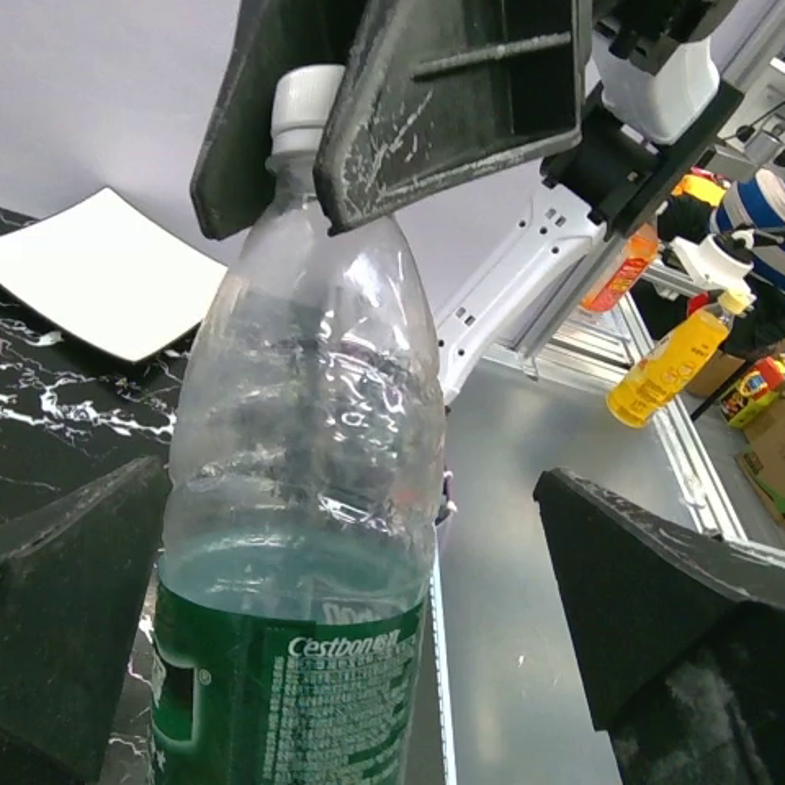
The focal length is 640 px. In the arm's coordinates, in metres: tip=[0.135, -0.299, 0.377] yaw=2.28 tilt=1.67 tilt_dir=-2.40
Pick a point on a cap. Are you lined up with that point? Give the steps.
Cap: at (305, 94)
Spot straight below the gripper: (355, 481)
Error right in the image ~ -0.036 m
Error up in the image ~ 0.050 m
Image right, in the arm's axes = (cos(yaw), sin(yaw)) = (cos(2.28), sin(2.28)) = (-0.651, 0.759)
Image up, in the arm's axes = (-sin(yaw), cos(yaw)) = (-0.759, -0.651)
Move = error right * image right + error up * image up = -0.036 * (-0.651, 0.759) + 0.050 * (-0.759, -0.651) = (-0.015, -0.060) m
Goal = tip + move = (0.135, -0.299) + (-0.015, -0.060) = (0.120, -0.359) m
Distance to move = sqrt((-0.015)**2 + (-0.060)**2) = 0.062 m
Lined up (within 0.02 m)? 0.062 >= 0.02, so no
